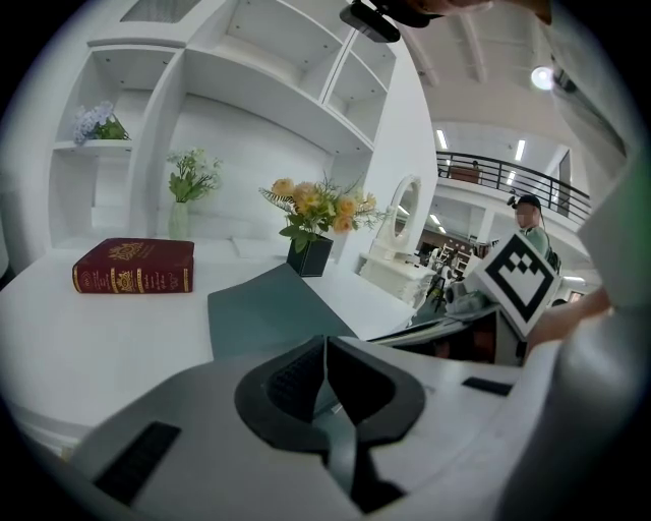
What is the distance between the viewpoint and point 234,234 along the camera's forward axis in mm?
576

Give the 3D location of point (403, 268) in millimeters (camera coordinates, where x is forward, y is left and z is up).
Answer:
(1124, -619, -69)

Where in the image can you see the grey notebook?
(265, 310)

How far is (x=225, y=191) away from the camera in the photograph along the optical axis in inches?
19.51

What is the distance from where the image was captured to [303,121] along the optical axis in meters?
0.45

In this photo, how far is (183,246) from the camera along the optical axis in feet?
0.88

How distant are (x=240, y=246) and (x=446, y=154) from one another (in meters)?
5.43

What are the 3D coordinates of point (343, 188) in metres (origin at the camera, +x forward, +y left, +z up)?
(0.670, -0.089, 0.327)

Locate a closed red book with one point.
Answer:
[134,267]

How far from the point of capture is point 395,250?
4.177ft

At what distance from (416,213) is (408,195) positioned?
0.23 m

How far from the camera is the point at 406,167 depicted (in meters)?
1.16

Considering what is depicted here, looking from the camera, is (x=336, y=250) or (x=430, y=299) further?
(x=430, y=299)

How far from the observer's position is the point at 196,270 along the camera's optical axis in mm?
287

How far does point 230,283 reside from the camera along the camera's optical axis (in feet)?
0.96

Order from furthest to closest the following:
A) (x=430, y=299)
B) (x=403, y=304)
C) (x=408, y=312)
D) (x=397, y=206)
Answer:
1. (x=430, y=299)
2. (x=397, y=206)
3. (x=403, y=304)
4. (x=408, y=312)

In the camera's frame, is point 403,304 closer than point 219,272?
No

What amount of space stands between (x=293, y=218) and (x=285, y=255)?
0.25 metres

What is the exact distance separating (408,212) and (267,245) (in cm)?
158.3

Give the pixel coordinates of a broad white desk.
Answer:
(93, 346)
